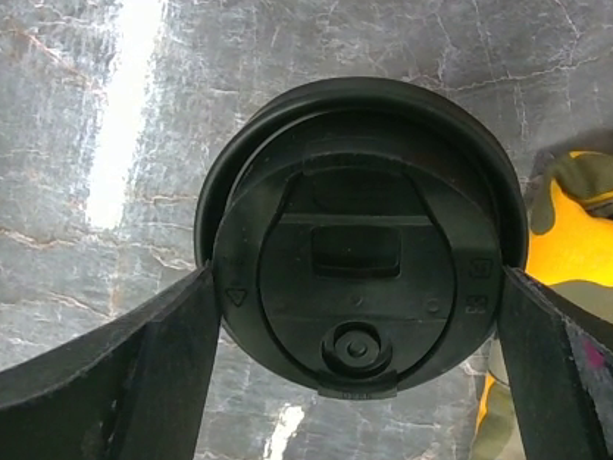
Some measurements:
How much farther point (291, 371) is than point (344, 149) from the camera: 2.9 centimetres.
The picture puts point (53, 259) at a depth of 27.2 centimetres.
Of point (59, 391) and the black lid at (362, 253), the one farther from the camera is the black lid at (362, 253).
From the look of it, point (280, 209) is 13.1 centimetres from the camera.
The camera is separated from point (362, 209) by 12.9 centimetres.
